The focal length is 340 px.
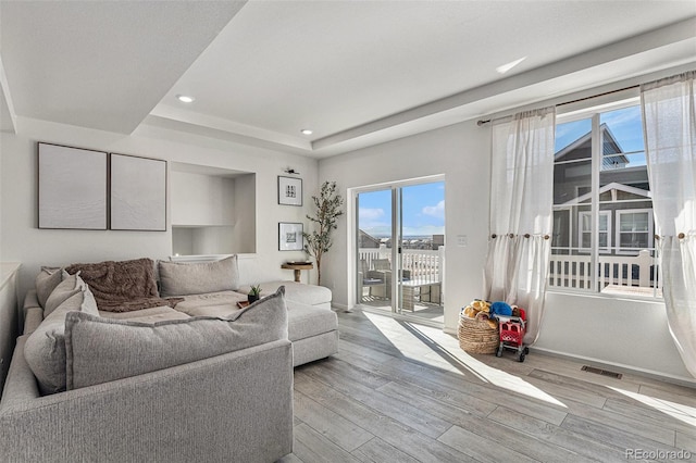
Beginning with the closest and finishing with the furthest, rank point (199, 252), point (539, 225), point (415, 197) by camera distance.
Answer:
point (539, 225) < point (415, 197) < point (199, 252)

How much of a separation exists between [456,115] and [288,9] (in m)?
2.29

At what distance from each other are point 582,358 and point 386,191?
10.1 ft

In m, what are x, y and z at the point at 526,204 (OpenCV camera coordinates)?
(1.82, -0.27, 3.43)

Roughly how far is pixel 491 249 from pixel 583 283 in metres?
0.88

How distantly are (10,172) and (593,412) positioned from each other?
5351mm

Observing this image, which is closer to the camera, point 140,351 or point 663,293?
point 140,351

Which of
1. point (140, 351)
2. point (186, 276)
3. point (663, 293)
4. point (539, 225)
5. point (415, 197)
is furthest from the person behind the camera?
point (415, 197)

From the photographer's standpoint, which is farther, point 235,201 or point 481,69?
point 235,201

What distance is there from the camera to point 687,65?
8.70 feet

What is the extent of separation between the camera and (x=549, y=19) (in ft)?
7.52

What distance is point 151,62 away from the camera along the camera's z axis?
2295 millimetres

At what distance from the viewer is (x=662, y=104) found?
2.72m

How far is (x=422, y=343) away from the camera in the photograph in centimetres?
372

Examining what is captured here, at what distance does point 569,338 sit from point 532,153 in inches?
72.4

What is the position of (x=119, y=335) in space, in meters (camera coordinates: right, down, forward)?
(-0.82, 0.37, 1.22)

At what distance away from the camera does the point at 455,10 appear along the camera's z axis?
2.19 m

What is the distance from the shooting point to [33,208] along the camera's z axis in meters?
3.39

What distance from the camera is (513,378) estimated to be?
9.26ft

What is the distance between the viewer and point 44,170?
3.41m

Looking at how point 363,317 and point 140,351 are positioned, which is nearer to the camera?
point 140,351

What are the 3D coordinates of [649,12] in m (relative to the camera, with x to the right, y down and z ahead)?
(1.98, -1.44, 2.22)

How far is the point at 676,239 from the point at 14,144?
19.5 feet
